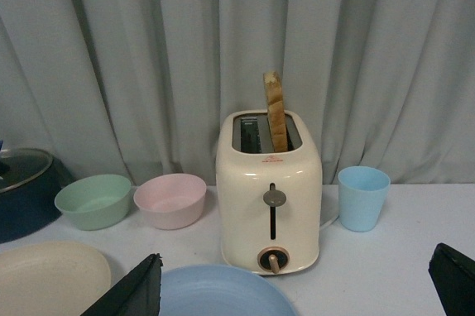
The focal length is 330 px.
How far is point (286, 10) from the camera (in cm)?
45.5
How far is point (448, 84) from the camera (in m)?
0.507
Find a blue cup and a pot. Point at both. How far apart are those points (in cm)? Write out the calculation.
Blue cup: at (353, 202), depth ~ 47.9 cm
Pot: at (25, 175), depth ~ 50.9 cm
Difference in the image plane ~ 50.3 cm
Depth difference = 50.9 - 47.9 = 3.0 cm
Straight-line distance = sqrt(difference in the image plane**2 + depth difference**2) = sqrt(50.3**2 + 3.0**2) = 50.4 cm
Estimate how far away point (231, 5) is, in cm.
43.4
